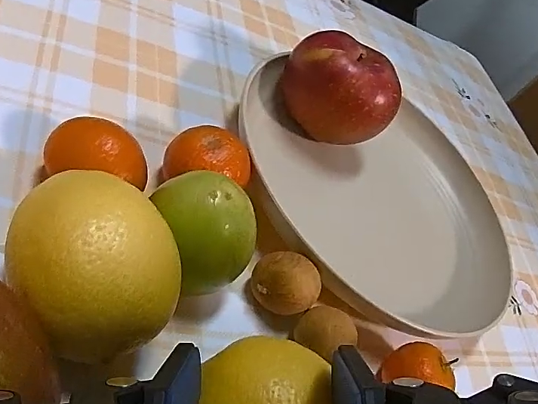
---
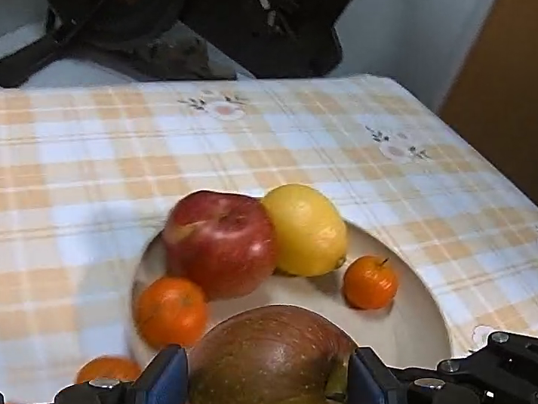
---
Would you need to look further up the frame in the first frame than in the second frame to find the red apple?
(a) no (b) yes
(b)
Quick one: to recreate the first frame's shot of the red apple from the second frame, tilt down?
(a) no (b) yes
(b)
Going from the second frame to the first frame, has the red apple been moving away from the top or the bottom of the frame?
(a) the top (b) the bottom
(b)
